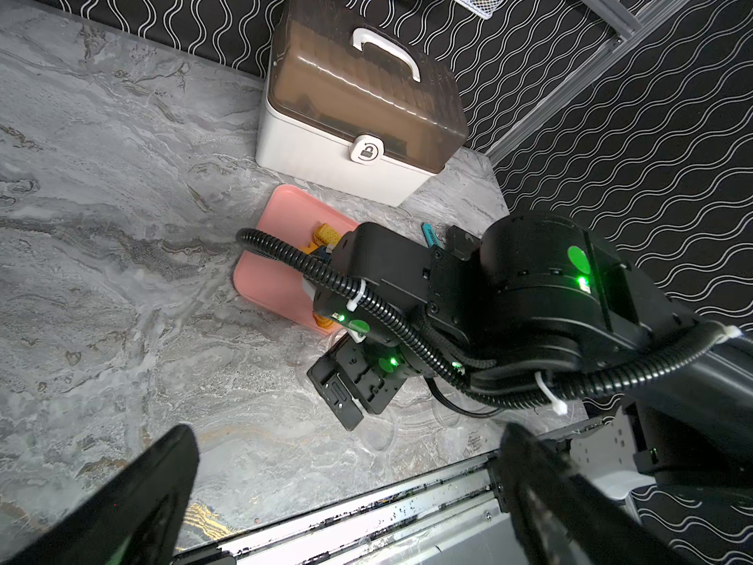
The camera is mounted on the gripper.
**How far to go forward till I'm level with the pink tray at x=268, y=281? Roughly is fine.**
~0.36 metres

**Should the hand be moved left or right to match up with the pink tray?**
Left

